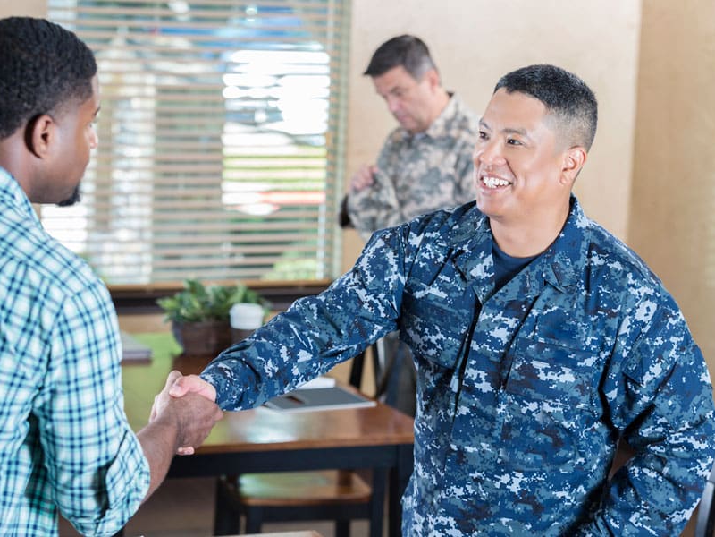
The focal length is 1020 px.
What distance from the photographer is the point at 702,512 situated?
201 centimetres

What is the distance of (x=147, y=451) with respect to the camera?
54.5 inches

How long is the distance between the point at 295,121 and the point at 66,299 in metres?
3.76

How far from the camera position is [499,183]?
1.83 metres

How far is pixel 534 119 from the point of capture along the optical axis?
1.82 meters

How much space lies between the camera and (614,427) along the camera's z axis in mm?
1779

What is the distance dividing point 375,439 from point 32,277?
1506 mm

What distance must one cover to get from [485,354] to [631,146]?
3656 mm

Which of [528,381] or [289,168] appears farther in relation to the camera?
[289,168]

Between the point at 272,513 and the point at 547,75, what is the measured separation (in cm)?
161

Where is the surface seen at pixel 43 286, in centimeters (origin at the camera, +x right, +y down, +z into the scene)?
(-34, 2, 111)

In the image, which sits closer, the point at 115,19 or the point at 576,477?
the point at 576,477

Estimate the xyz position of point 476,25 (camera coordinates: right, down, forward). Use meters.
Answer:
(0.57, -1.15, 4.84)

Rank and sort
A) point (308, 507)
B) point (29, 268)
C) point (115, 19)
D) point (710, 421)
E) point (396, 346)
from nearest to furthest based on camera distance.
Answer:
1. point (29, 268)
2. point (710, 421)
3. point (308, 507)
4. point (396, 346)
5. point (115, 19)

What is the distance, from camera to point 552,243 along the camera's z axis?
5.99 feet

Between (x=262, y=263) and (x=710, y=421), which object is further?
(x=262, y=263)

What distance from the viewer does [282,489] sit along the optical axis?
9.77ft

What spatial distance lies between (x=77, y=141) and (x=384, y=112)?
3.61 meters

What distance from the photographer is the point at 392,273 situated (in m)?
1.88

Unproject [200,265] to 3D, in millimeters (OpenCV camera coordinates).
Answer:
(-728, -15, 4734)

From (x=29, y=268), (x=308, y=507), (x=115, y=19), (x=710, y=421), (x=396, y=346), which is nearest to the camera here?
(x=29, y=268)

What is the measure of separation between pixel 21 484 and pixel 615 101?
4.42m

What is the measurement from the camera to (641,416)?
1.71m
